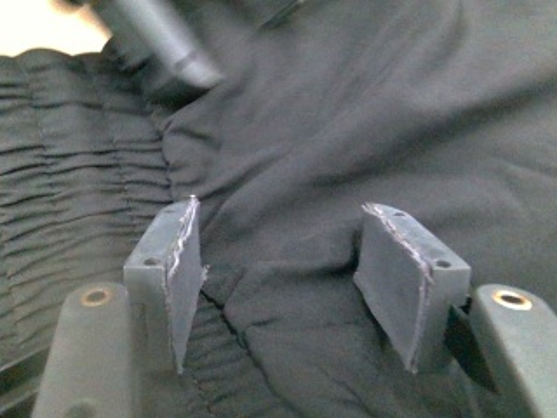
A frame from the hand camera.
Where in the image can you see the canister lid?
Not in the image.
Where in the image do you see a ribbed waistband, and how far from the camera (in centimeters)?
(54,201), 12.2 centimeters
